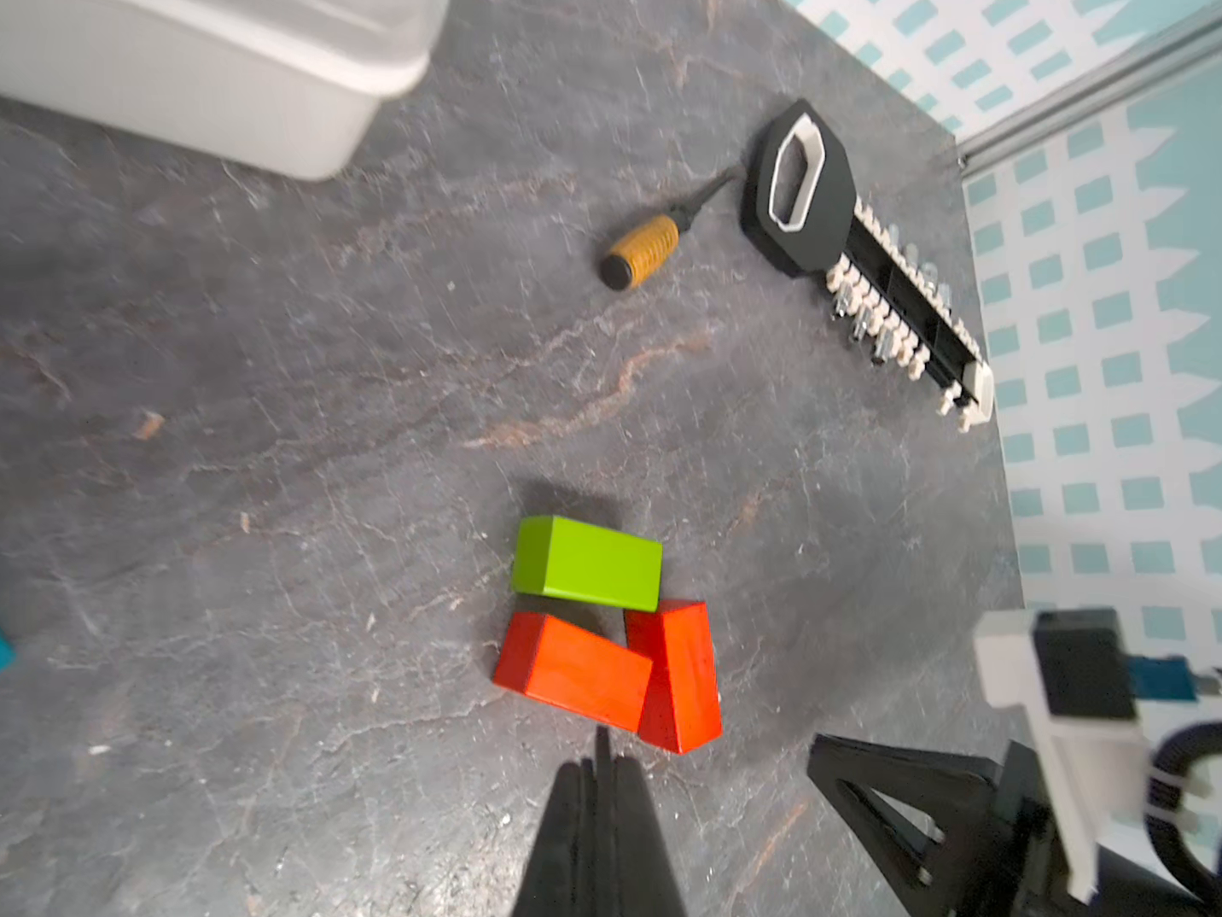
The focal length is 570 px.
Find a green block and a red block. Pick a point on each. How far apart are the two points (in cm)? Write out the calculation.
Green block: at (574, 562), depth ~ 23.3 cm
Red block: at (562, 665), depth ~ 22.3 cm
Difference across the image ~ 3.7 cm
Depth difference = 23.3 - 22.3 = 1.0 cm
Total distance = sqrt(difference across the image**2 + depth difference**2) = sqrt(3.7**2 + 1.0**2) = 3.8 cm
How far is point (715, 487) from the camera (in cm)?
33.1
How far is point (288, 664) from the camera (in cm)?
19.5
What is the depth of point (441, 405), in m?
0.24
